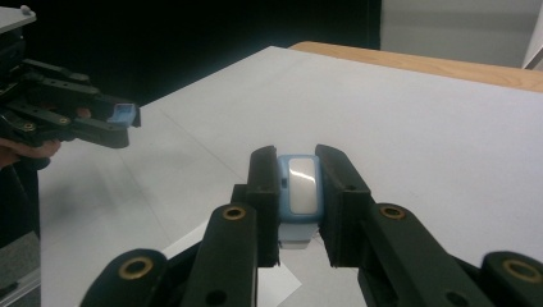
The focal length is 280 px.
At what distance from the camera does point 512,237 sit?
18.6cm

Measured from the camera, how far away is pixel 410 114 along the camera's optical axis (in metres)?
0.319

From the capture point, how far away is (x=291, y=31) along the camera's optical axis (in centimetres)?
97.7

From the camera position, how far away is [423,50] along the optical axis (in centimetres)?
152.1

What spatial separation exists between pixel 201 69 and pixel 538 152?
70.4 centimetres

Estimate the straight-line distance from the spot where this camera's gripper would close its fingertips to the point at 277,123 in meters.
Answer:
0.262

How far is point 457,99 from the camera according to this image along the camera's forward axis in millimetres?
321

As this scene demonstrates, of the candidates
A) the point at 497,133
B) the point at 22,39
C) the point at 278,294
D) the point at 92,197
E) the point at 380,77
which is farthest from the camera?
the point at 380,77

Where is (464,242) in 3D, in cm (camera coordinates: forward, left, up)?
(19.0, -13.4, -6.1)

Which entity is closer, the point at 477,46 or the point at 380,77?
the point at 380,77

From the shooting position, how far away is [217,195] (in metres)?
0.286

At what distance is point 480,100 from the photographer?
31.0 centimetres

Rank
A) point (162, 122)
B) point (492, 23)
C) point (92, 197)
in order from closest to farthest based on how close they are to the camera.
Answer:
point (92, 197), point (162, 122), point (492, 23)

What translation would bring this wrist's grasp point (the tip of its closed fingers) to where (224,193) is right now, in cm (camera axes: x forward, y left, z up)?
(17.3, 5.6, -3.3)

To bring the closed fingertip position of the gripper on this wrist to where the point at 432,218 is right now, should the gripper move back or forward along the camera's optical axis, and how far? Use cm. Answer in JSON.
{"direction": "forward", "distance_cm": 9.8}

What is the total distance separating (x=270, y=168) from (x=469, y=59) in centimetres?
171.1

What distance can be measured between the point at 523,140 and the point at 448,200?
0.105 m

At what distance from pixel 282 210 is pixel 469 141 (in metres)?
0.260

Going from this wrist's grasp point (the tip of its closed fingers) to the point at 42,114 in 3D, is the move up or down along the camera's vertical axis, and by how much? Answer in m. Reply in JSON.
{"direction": "up", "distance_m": 0.040}

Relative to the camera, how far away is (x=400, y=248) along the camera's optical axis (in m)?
0.058

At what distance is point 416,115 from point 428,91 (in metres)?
0.059

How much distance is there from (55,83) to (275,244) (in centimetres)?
26.7

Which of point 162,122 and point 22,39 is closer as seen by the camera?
point 22,39

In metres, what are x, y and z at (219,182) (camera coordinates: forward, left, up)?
(0.302, 0.055, -0.031)

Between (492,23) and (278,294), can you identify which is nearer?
(278,294)

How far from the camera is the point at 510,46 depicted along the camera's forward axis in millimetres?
1266

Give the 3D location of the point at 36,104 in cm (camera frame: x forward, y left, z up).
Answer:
(24.6, 20.9, 4.5)
